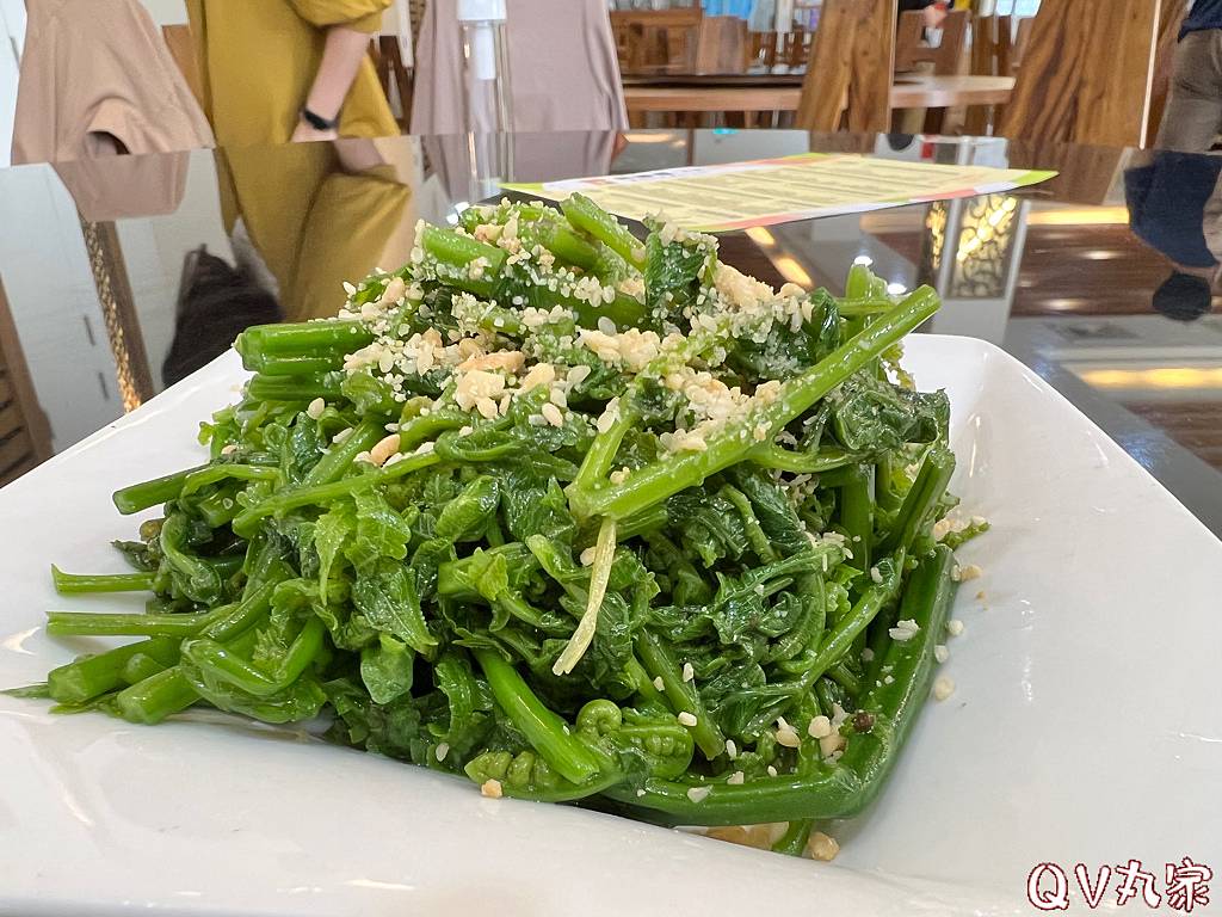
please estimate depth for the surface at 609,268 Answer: 23.6 cm
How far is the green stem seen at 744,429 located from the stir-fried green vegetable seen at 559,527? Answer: 3.7 cm
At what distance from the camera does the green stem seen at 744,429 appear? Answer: 20.8 cm
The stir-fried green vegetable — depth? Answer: 20.7 cm
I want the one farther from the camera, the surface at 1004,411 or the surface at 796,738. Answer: the surface at 1004,411
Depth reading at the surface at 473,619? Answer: 20.9 cm
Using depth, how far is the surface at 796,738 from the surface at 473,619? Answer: 6.2 cm
